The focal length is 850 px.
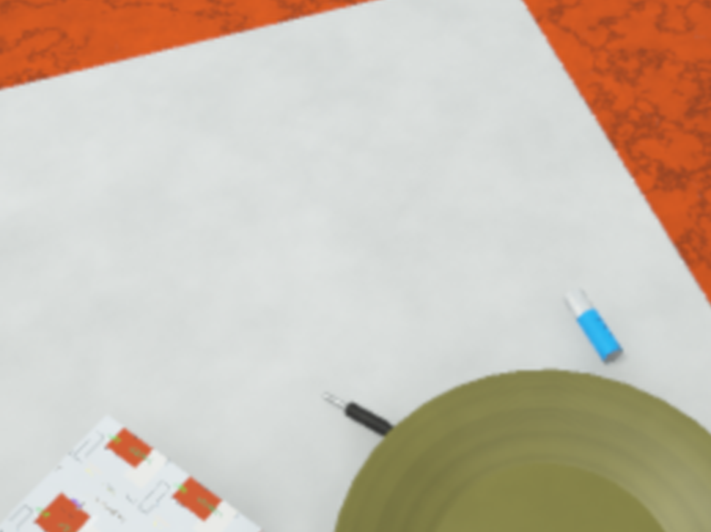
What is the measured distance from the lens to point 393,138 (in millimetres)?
656

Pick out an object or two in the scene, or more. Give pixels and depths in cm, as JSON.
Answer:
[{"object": "battery", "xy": [594, 324], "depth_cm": 52.1}]

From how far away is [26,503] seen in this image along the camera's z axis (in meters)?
0.489

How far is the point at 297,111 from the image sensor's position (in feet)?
2.249

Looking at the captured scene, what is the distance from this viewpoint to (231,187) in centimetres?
64.3

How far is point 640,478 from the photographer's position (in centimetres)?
46.6

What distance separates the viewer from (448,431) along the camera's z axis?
0.486 metres

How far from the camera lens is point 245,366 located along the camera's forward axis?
21.56 inches

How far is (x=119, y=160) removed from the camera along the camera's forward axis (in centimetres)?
67.3
